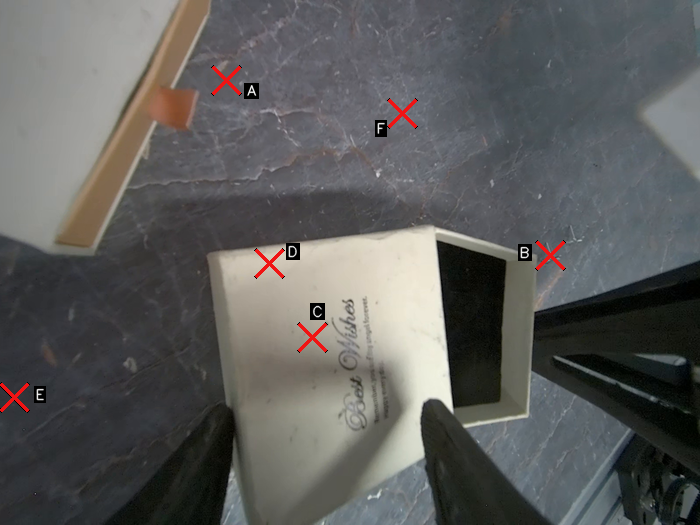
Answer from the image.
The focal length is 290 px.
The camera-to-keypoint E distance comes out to 77 millimeters.
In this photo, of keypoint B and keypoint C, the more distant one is keypoint B.
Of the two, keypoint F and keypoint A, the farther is keypoint F.
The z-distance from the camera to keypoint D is 81 millimeters.
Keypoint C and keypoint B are 209 millimeters apart.
